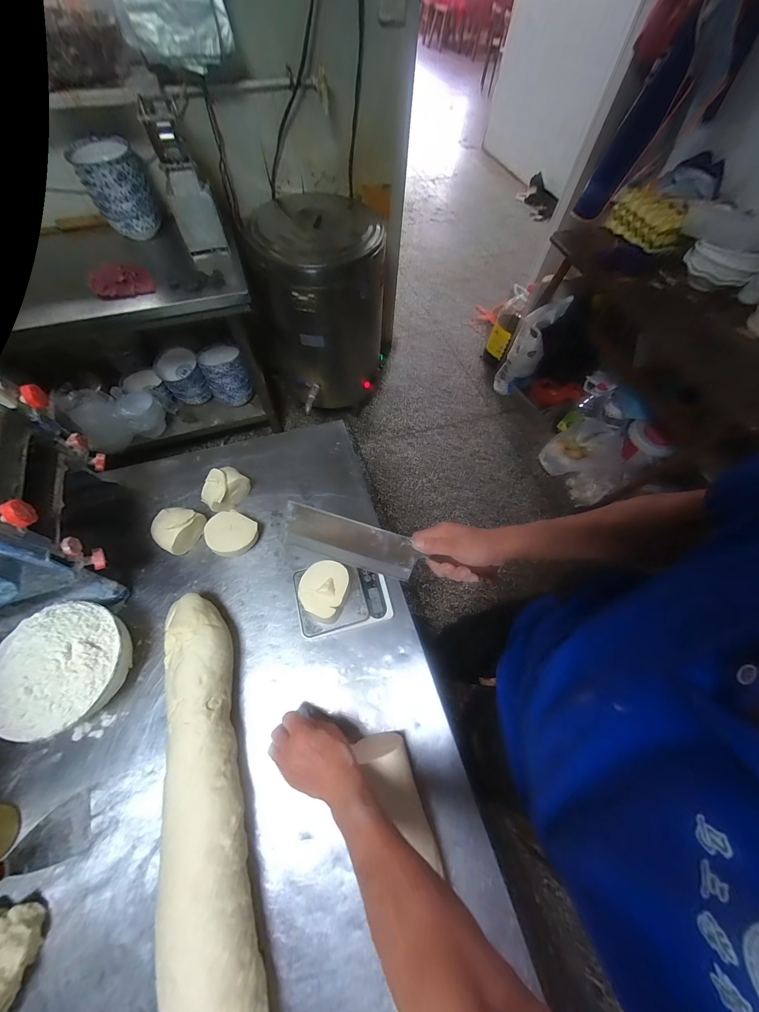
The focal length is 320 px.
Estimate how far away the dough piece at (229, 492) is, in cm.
70.4
